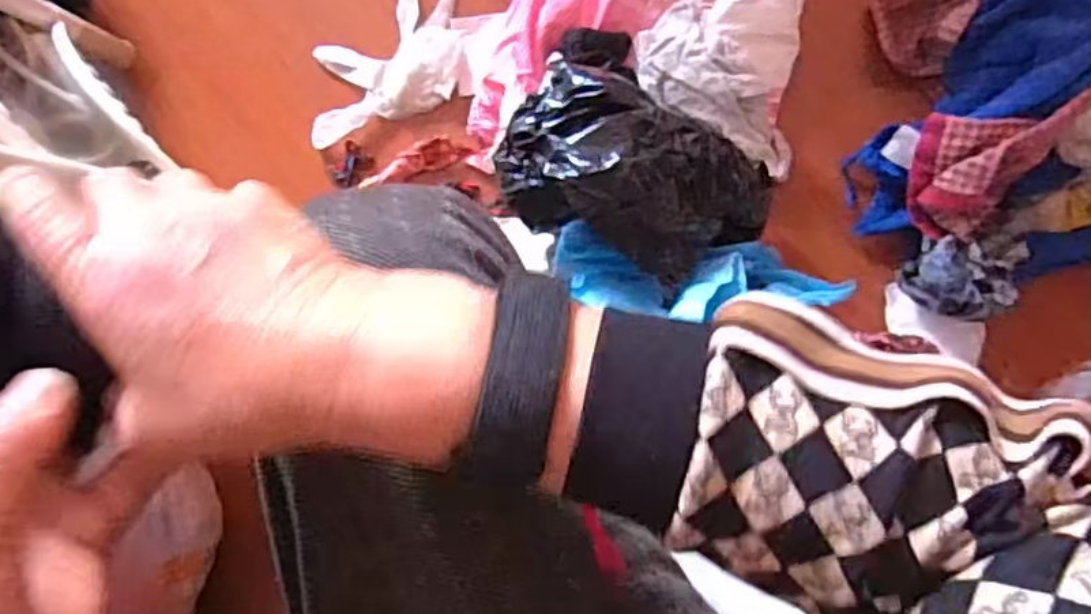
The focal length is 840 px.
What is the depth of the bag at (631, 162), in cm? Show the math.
Endpoints: (556, 46), (760, 239)
True span ≈ 21.3 cm
Span in the image = √((760 − 556)² + (239 − 46)²) = 281 px
Distance from the camera = focal length × true span / span in the image = 840 × 21.3 / 281 = 63.7 cm
